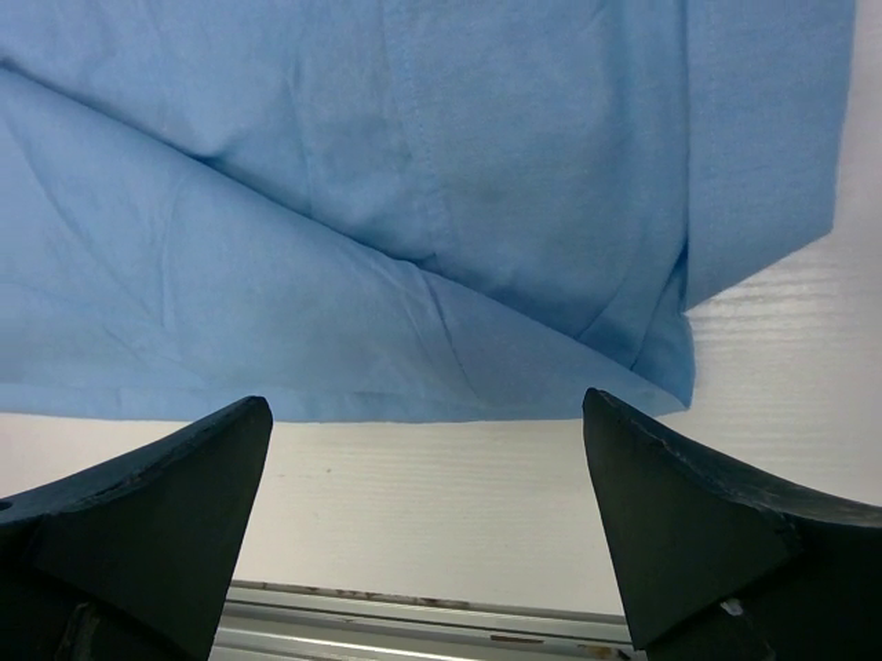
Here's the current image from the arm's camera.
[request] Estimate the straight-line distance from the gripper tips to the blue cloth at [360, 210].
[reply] 3.9 inches.
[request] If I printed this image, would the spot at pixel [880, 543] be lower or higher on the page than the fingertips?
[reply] Lower.
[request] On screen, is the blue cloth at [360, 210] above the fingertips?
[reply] Yes.
